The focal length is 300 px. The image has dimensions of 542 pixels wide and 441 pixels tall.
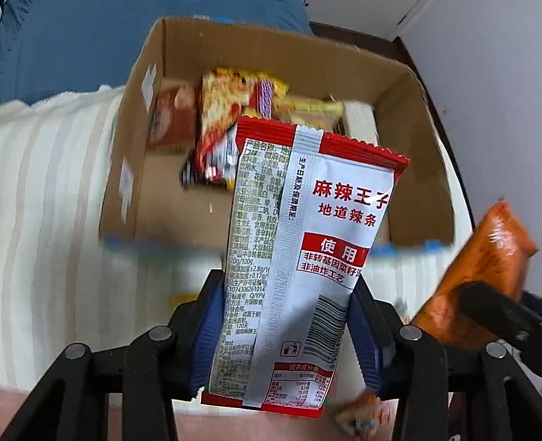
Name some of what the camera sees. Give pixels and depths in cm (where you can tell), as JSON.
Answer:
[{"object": "blue sheet", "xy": [134, 12], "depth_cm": 73.8}, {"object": "open cardboard box", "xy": [406, 90], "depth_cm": 34.3}, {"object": "orange packet", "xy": [489, 271], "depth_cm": 10.8}, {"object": "small snack", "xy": [361, 420], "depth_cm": 31.1}, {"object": "striped blanket", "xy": [14, 178]}]

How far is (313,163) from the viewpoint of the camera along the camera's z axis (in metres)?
0.094

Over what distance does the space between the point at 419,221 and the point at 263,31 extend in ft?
0.938

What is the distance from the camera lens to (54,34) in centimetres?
63.0

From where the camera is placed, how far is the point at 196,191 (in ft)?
1.065

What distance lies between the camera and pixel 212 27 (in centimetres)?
27.4

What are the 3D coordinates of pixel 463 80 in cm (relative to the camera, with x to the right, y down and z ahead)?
(117.2, -83.1, 139.3)

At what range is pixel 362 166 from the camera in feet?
0.299

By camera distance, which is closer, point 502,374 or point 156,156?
point 502,374

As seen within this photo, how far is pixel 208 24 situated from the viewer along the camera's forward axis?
269 millimetres

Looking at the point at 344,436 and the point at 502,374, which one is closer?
the point at 502,374

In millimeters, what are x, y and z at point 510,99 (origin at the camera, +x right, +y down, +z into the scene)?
(1293, -623, 1119)

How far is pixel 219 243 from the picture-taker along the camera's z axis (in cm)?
31.9

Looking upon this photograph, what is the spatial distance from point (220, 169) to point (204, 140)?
36mm

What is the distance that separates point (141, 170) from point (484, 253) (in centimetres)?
32.1

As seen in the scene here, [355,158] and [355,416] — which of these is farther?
[355,416]

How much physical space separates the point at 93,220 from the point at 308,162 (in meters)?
0.277

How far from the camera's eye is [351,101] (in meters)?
0.401
